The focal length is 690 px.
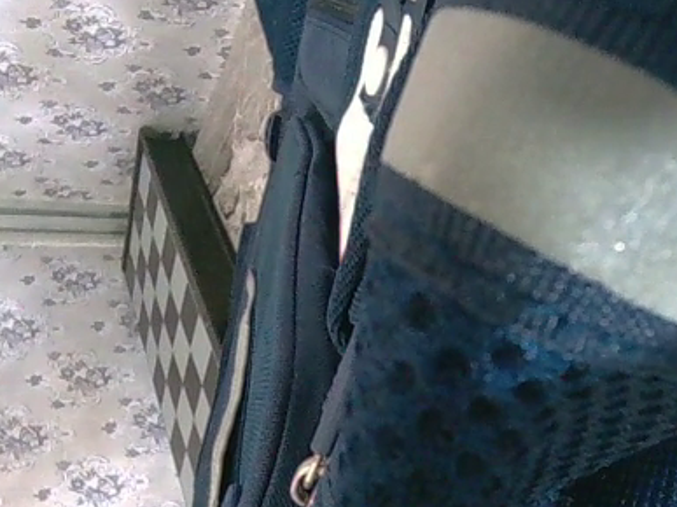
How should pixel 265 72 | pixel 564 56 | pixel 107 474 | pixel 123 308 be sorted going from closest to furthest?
pixel 564 56, pixel 265 72, pixel 107 474, pixel 123 308

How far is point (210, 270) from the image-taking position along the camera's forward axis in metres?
0.558

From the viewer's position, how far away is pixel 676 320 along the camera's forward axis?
0.177 ft

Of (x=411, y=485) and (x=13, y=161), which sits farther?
(x=13, y=161)

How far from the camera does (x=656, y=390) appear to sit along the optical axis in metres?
0.057

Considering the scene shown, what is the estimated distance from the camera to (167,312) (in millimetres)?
629

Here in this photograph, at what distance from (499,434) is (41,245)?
0.804 m

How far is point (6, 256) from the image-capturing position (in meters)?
0.759

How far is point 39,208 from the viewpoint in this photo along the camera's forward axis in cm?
77.7

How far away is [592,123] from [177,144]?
2.254ft

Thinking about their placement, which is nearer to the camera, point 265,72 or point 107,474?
point 265,72

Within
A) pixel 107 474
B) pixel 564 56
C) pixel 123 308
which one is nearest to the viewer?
pixel 564 56

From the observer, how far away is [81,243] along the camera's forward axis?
2.632 feet

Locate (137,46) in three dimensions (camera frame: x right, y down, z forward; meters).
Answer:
(-0.175, -0.180, 0.628)

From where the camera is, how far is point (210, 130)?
0.647 meters

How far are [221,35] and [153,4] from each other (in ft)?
0.215

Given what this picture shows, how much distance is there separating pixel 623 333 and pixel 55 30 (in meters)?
0.630

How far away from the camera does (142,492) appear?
674 millimetres

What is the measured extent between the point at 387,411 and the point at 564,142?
0.025 meters

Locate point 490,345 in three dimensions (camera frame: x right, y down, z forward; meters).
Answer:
(0.012, 0.007, 0.054)

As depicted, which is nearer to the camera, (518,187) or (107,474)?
(518,187)

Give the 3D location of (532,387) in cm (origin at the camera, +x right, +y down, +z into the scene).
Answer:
(1.6, 1.1, 5.4)

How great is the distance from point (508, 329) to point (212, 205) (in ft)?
1.940
